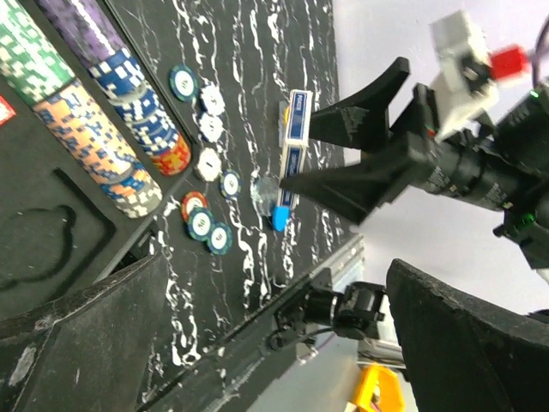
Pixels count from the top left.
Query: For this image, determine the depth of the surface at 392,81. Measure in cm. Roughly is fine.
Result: Approximately 31 cm.
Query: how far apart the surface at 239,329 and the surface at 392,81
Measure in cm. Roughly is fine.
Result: Approximately 38 cm.
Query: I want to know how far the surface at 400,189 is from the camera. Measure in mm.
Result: Approximately 282 mm.
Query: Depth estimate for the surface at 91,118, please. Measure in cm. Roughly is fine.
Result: Approximately 26 cm.
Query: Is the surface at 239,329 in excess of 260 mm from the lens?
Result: Yes.
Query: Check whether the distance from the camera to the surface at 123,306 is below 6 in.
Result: Yes.
